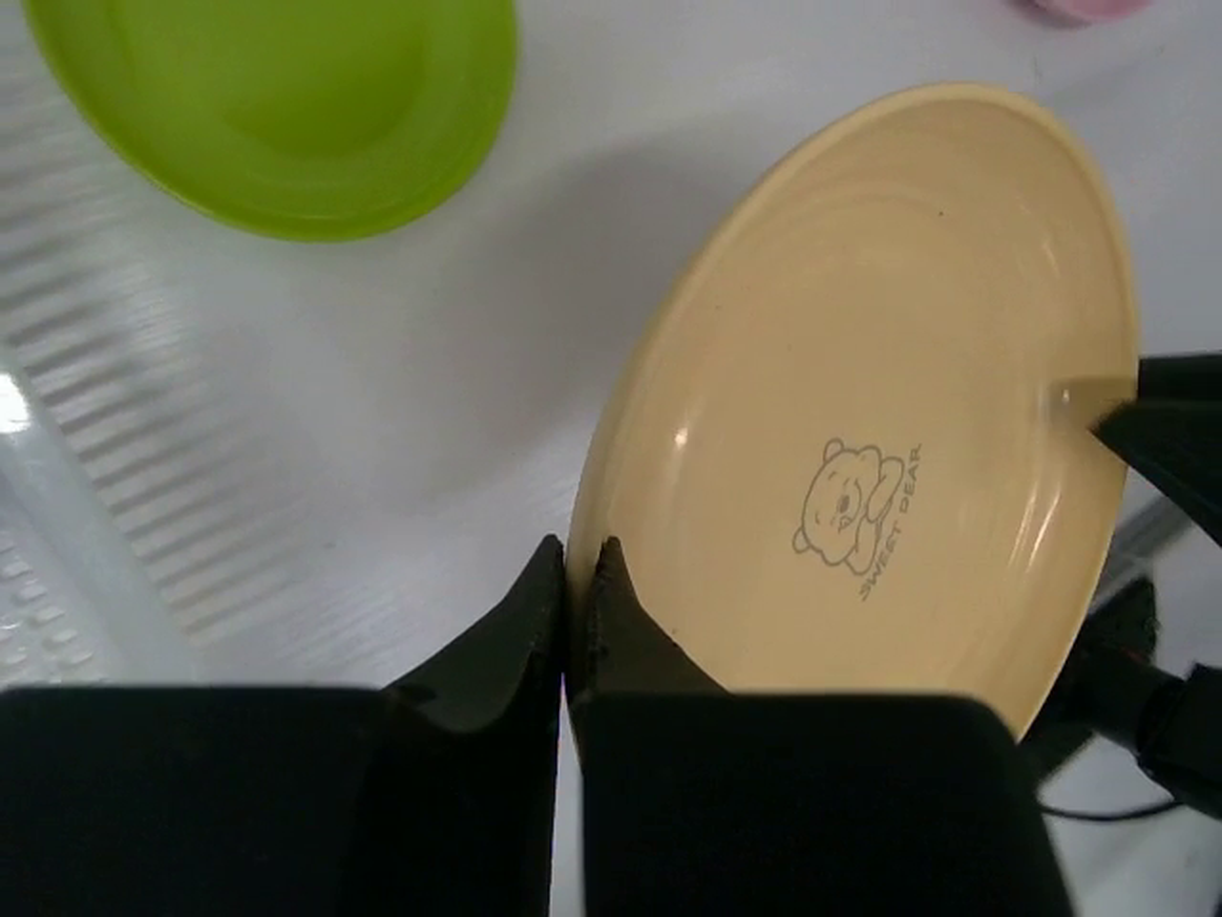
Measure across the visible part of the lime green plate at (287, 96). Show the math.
True size ≈ 13.3 cm
Opposite edges: (86, 120), (503, 120)
Size in the image = 503 − 86 = 417 px
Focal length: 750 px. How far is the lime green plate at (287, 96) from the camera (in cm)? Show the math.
Distance from the camera = focal length × true size ÷ size in the image = 750 × 13.3 ÷ 417 = 23.9 cm
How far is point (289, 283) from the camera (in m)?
0.271
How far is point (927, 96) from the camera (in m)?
0.146
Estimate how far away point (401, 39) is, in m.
0.268
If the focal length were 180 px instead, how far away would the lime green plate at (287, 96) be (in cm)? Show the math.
Distance from the camera = focal length × true size ÷ size in the image = 180 × 13.3 ÷ 417 = 5.7 cm
